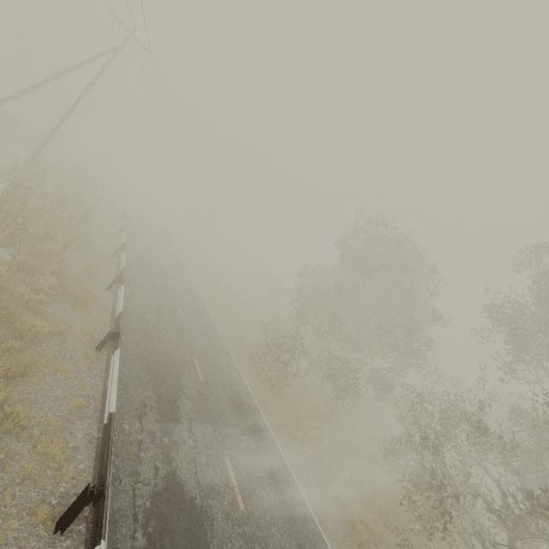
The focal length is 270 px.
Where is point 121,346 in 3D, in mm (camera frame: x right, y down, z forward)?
(-5443, 2577, 9758)

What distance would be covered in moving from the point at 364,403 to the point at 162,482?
101ft

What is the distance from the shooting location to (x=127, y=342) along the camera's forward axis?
10203 mm

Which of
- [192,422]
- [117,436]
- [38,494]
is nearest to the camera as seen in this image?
[38,494]

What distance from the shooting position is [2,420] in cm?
539

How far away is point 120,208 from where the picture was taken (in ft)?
95.9

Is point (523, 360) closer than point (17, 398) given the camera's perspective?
No

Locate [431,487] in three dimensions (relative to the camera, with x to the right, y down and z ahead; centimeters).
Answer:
(570, 772, 995)

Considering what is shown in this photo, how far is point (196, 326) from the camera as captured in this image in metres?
16.3

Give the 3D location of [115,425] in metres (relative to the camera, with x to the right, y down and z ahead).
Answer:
(-3.99, 3.79, 6.88)

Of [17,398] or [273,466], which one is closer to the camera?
[17,398]

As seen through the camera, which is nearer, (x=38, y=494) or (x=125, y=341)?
(x=38, y=494)

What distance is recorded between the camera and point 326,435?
1627 cm

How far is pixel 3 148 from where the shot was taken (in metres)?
21.1

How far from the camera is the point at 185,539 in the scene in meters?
5.68

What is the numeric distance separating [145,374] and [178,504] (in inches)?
166

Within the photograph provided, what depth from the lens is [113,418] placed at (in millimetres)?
6039

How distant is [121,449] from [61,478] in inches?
51.3

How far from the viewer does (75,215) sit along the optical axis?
45.2 feet

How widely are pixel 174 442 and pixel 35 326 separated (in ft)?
16.4

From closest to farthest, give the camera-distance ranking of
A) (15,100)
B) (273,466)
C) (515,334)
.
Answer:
(273,466)
(515,334)
(15,100)

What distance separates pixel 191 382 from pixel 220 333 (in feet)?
26.1
